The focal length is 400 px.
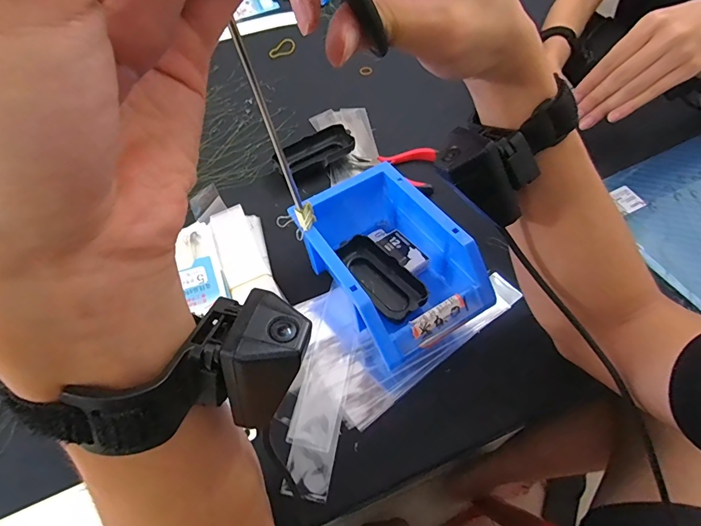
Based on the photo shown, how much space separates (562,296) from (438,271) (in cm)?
13.9

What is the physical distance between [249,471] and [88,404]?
135mm

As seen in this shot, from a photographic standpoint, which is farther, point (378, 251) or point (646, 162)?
point (646, 162)

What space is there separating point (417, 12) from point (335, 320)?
1.020 ft

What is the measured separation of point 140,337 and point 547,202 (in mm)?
258

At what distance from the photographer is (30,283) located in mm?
101

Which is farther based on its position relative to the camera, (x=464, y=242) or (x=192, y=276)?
(x=192, y=276)

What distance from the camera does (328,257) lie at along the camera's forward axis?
371mm

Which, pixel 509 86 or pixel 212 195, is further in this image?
pixel 212 195

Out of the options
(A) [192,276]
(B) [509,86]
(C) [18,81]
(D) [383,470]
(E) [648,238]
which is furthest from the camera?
(E) [648,238]

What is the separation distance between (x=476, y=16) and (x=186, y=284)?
34.4 cm

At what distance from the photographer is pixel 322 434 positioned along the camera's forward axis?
1.195 feet

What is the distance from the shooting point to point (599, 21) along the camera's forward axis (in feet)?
2.534

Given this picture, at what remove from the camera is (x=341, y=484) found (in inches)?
13.66

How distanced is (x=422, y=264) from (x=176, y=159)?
1.095ft

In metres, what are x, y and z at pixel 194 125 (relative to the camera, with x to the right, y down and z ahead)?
(-0.053, -0.047, 0.136)

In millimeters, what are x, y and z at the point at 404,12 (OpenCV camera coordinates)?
(22, -103, 163)

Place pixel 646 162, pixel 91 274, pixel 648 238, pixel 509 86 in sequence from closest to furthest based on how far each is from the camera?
1. pixel 91 274
2. pixel 509 86
3. pixel 648 238
4. pixel 646 162

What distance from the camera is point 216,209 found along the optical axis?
0.495m

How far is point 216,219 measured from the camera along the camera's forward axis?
0.489 m

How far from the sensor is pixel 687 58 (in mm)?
355

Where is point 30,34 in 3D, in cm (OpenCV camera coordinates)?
(-5.5, -4.0, 6.9)

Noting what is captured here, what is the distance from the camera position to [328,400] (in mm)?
379
